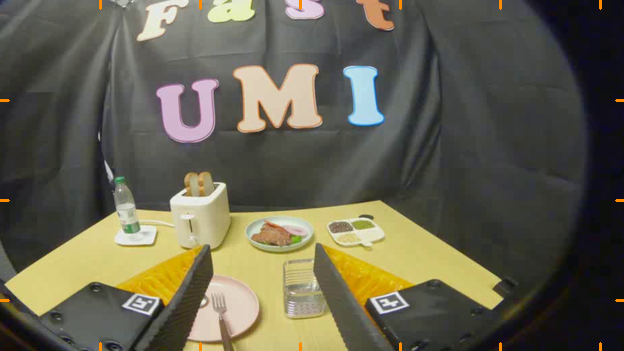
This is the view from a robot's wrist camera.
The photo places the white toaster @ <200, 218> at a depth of 0.488 metres.
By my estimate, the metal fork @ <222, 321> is 0.285 metres from the camera.
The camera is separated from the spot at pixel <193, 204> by 0.480 metres.
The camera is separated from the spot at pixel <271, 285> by 0.419 metres.
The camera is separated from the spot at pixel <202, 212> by 0.488 metres.
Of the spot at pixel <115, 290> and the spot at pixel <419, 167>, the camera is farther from the spot at pixel <419, 167>.
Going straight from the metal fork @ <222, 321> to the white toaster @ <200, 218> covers 0.299 metres.
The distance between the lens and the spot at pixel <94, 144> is 0.624 metres.
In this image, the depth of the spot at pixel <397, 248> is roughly 0.563 metres.
